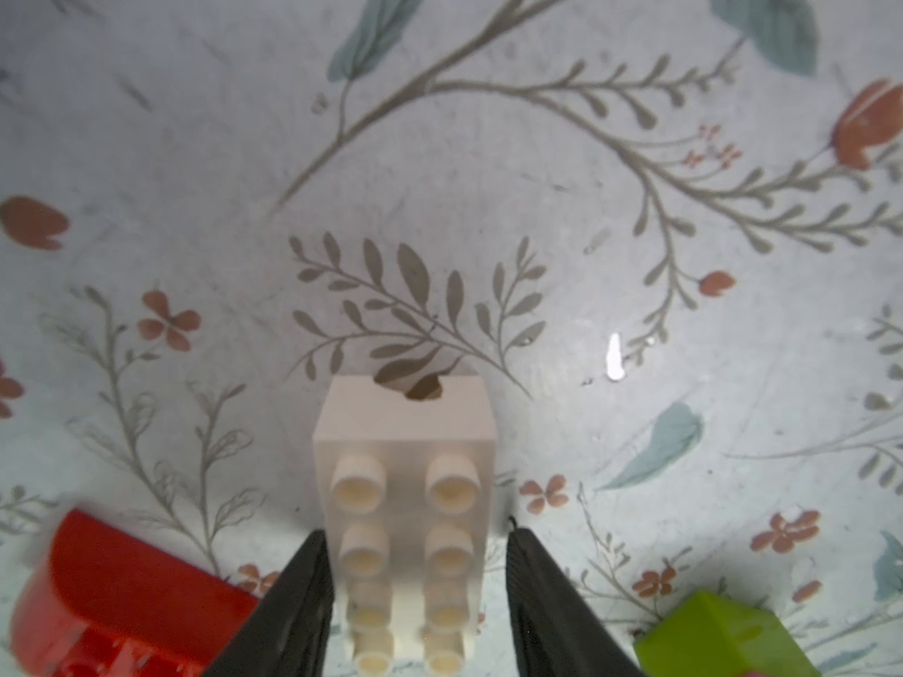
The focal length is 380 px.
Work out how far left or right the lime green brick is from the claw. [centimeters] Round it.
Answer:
8 right
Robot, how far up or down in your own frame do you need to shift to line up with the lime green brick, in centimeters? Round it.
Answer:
3 down
